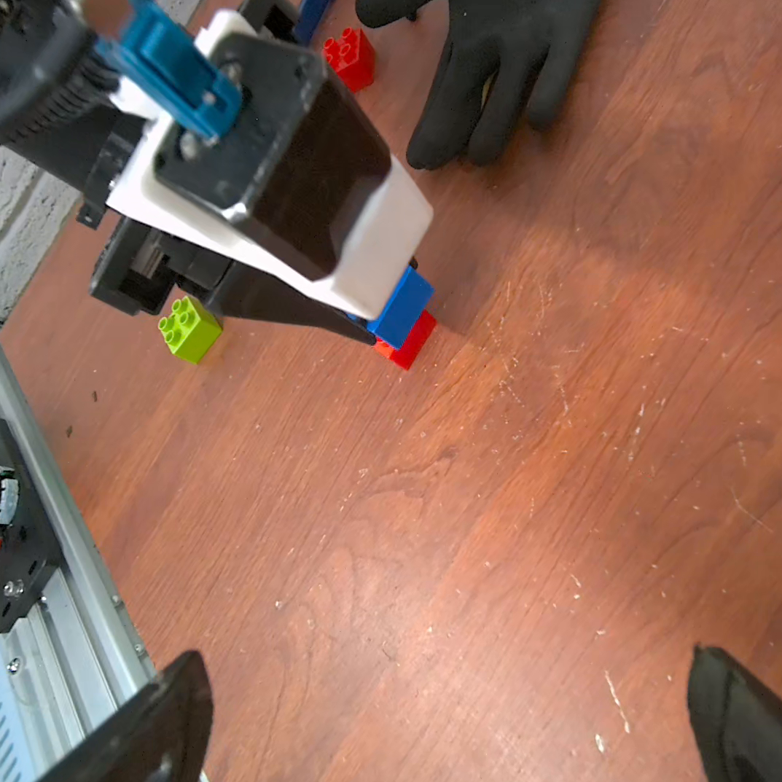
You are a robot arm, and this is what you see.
From the current fingertip position, the black glove is reached by moving 0.035 m to the right, 0.146 m up and 0.277 m forward.
From the hand's current position, the lime green brick at column 189, row 326 is to the left.
The axial distance from the jaws to the lime green brick at column 189, row 326 is 0.264 m.
